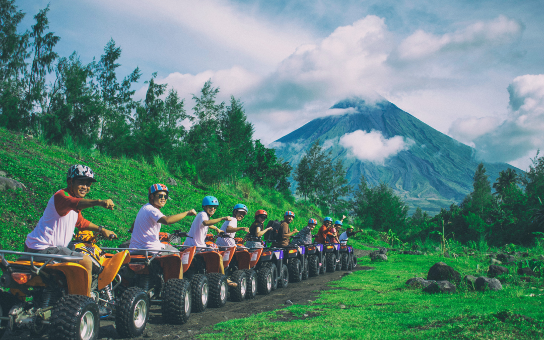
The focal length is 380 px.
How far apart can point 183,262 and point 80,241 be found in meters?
1.71

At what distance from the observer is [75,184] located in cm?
445

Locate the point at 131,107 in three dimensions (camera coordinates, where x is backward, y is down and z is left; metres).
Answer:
(-38.19, -6.38, 14.26)

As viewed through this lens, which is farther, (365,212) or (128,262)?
(365,212)

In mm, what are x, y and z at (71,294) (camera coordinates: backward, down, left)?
(-3949, 1309, 2103)

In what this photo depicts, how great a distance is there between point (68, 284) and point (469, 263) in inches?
468

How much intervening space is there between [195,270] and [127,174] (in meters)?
13.1

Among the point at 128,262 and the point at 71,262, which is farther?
the point at 128,262

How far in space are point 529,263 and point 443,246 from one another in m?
10.1

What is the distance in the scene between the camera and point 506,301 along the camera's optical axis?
20.9 ft

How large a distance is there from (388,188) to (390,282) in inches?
2220

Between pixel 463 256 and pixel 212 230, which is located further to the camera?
pixel 463 256

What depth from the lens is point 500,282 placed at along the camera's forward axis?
822 cm

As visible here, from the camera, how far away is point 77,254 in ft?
13.7

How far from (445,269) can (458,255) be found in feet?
28.5

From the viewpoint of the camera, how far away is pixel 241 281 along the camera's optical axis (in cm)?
773

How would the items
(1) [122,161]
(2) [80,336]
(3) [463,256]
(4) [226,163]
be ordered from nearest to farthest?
(2) [80,336], (3) [463,256], (1) [122,161], (4) [226,163]

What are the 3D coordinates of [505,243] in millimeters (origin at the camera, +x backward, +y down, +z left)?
(-29844, 5822, -18484)

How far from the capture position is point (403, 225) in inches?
1941

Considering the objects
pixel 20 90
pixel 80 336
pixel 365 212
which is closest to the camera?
pixel 80 336

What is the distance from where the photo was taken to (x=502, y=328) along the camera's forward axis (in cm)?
457

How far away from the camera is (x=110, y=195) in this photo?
15000 millimetres

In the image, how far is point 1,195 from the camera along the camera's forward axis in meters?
10.1
